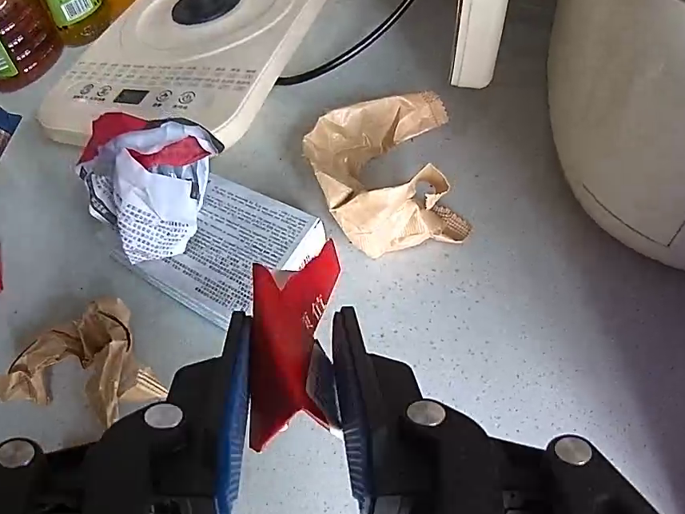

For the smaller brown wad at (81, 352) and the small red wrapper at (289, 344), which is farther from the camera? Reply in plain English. The smaller brown wad is more distant.
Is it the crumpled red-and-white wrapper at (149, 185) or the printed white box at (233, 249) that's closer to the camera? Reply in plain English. The crumpled red-and-white wrapper is nearer.
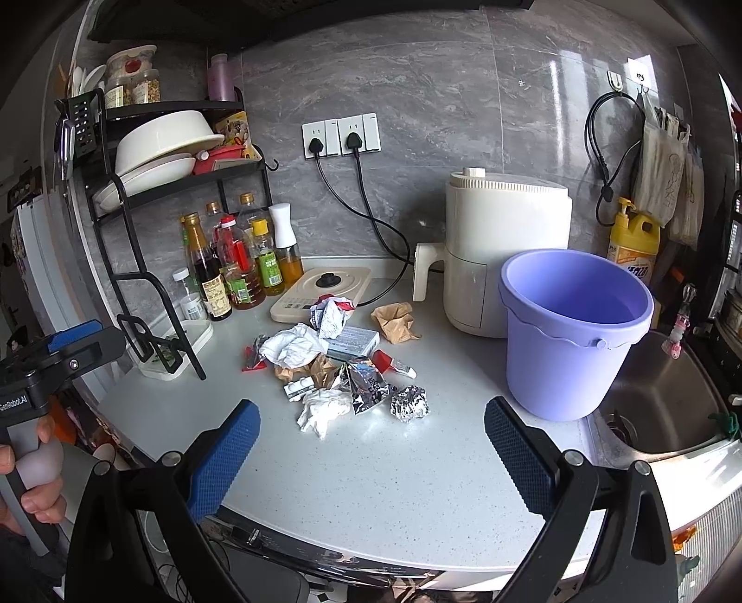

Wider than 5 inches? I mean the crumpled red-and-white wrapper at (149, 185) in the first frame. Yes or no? no
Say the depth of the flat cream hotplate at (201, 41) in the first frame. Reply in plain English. I'd estimate 13.1 inches.
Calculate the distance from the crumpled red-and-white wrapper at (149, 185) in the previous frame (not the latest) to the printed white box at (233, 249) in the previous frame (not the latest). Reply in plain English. Close to 2.1 inches.
